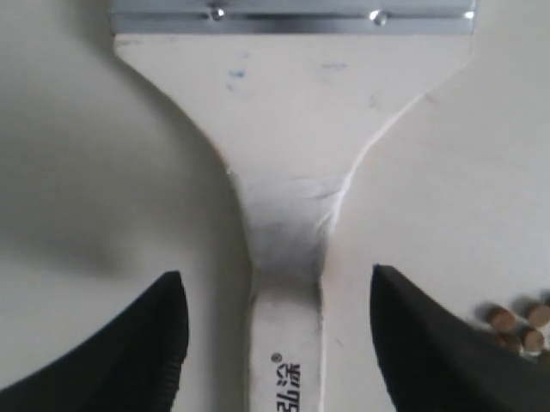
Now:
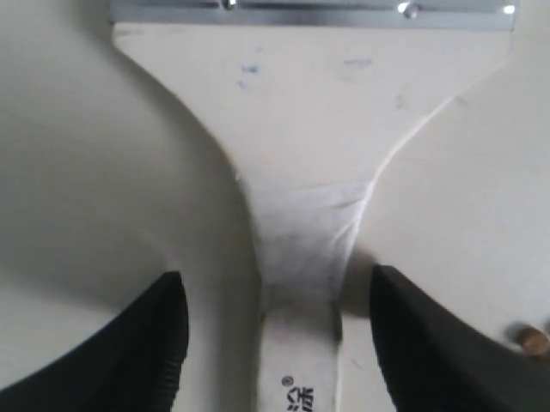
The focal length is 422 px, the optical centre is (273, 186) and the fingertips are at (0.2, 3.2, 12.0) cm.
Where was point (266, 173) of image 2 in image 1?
[253, 168]
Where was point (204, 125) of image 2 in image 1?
[196, 125]
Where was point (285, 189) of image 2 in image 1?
[271, 181]
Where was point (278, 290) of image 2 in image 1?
[267, 274]
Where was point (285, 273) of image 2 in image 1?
[273, 258]
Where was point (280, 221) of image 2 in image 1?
[268, 211]
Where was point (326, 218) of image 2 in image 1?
[308, 207]
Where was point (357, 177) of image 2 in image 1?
[335, 170]
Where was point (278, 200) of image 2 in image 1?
[265, 192]
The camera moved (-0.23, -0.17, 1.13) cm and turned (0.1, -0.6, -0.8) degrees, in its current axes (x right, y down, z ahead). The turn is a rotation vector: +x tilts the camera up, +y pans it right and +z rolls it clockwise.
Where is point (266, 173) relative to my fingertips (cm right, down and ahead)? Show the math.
Same point in image 1: (253, 168)
Lens distortion: small
Corrected for the turn = (253, 168) rotated by (-0.1, 0.6, 0.8) degrees = (258, 168)
Parallax in x = 258 - 266 = -8 px, too small to triangulate
Depth: about 10.3 cm
Right of the camera = (x - centre x) * depth / focal length = (266 - 273) * 10.3 / 422 = -0.2 cm
Down from the camera = (y - centre y) * depth / focal length = (173 - 186) * 10.3 / 422 = -0.3 cm
From the fingertips = (right, down, depth) - fingertips = (-0.2, -0.3, 10.3) - (0.2, 3.2, 12.0) = (-0.4, -3.5, -1.7) cm
Between the fingers? no
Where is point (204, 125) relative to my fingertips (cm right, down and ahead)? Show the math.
Same point in image 1: (196, 125)
Lens distortion: small
Corrected for the turn = (196, 125) rotated by (-0.1, 0.6, 0.8) degrees = (201, 125)
Parallax in x = 201 - 204 = -3 px, too small to triangulate
Depth: about 10.0 cm
Right of the camera = (x - centre x) * depth / focal length = (204 - 273) * 10.0 / 422 = -1.6 cm
Down from the camera = (y - centre y) * depth / focal length = (125 - 186) * 10.0 / 422 = -1.4 cm
From the fingertips = (right, down, depth) - fingertips = (-1.6, -1.4, 10.0) - (0.2, 3.2, 12.0) = (-1.8, -4.6, -2.0) cm
Between the fingers? no
